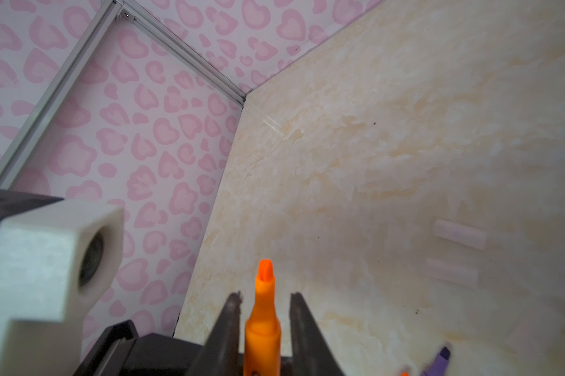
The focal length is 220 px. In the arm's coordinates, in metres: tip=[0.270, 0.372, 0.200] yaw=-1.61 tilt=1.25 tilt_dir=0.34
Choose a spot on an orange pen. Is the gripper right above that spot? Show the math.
Orange pen: at (264, 334)
Going straight down, the gripper lands at: (421, 329)
Error right in the image ≈ 0.009 m (measured in the arm's xy plane; from this camera angle, the point appears left of the landing spot)
Error up in the image ≈ -0.010 m
Image right, in the arm's axes = (cos(yaw), sin(yaw)) = (cos(-1.61), sin(-1.61)) = (-0.039, -0.999)
Image up, in the arm's axes = (-sin(yaw), cos(yaw)) = (0.999, -0.039)
Move = error right · image right + error up · image up = 0.009 · (-0.039, -0.999) + (-0.010) · (0.999, -0.039) = (-0.010, -0.009) m
Goal = tip + move = (0.270, 0.372) + (-0.010, -0.009) = (0.260, 0.363) m
Distance to move = √((-0.010)² + (-0.009)²) = 0.013 m
Lined up (within 0.02 m)? 0.013 < 0.02, so yes
